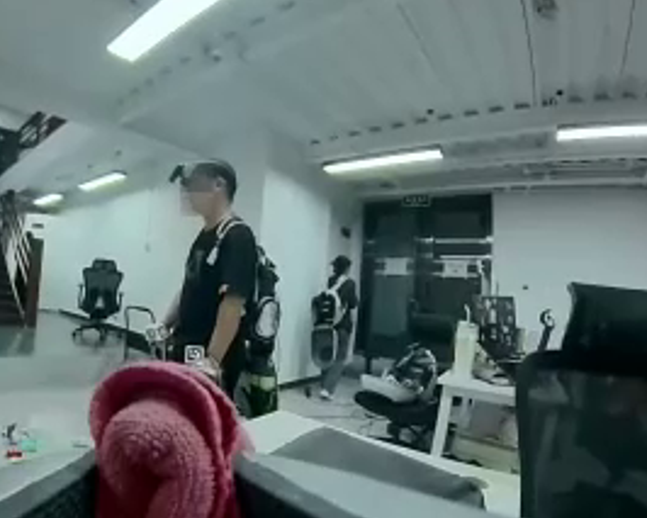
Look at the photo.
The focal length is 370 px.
Question: Under 0.22 m from the camera, point (473, 502)? Answer yes or no.
Answer: no

Question: Say the depth of point (159, 110). Give it in m.
Answer: 3.37 m

Question: Which one's nearer, point (244, 237) or point (149, 166)?
Answer: point (244, 237)

Question: please estimate depth for point (302, 76)
Give it in m.
Answer: 3.04 m

Question: Camera distance of point (244, 154), in m?
Answer: 3.92 m

Question: Estimate the distance between the camera and point (20, 353). Give it in m.
Answer: 2.69 m

Question: How far apart are point (159, 110) and point (244, 154) in real space, point to point, in m?
Answer: 1.03 m

